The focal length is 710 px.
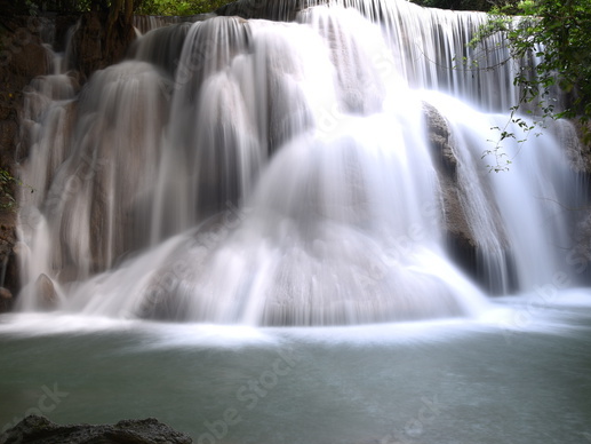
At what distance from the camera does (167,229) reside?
1252 cm

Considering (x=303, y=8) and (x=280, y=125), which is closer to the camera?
(x=280, y=125)

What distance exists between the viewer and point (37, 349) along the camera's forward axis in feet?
28.1

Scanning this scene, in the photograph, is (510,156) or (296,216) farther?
(510,156)

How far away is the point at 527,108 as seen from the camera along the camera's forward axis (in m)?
16.0

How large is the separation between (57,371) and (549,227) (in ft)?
33.7

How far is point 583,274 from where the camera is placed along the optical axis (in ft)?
46.5

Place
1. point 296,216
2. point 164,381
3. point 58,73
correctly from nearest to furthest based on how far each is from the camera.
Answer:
point 164,381 < point 296,216 < point 58,73

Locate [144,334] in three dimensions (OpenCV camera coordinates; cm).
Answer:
(-202, 151, 939)

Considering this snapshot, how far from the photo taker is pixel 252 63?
13.7 m

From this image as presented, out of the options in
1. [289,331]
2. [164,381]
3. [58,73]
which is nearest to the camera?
[164,381]

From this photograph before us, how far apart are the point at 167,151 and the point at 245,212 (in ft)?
6.61

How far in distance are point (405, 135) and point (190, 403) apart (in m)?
7.99

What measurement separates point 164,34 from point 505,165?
7342 mm

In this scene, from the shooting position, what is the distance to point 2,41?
1375cm

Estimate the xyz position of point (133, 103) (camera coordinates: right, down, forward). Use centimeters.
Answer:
(-302, -219, 1334)

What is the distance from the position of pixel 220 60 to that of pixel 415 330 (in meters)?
6.97

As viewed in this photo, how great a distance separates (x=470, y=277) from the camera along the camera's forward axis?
12206 mm

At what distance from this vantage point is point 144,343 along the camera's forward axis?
886cm

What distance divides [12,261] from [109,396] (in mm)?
5564

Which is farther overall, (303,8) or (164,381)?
(303,8)

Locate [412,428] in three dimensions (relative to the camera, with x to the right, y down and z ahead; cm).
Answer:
(97, 171, 581)

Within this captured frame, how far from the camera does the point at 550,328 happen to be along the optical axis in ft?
32.7
